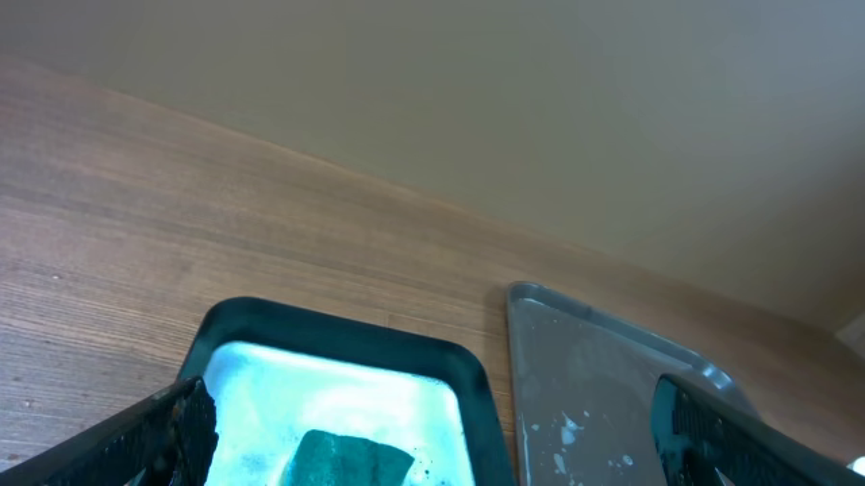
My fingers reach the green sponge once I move 4.7 centimetres to the left, 12.1 centimetres down and 7.8 centimetres forward.
